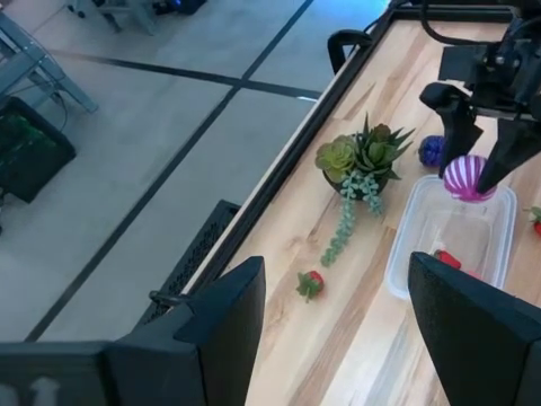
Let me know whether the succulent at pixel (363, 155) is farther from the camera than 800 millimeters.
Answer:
no
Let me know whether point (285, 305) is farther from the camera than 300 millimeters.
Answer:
yes
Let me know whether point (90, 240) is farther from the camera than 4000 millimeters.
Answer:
no
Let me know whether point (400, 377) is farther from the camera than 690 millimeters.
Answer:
no
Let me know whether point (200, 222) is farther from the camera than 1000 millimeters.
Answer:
yes
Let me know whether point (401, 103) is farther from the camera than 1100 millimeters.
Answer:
no
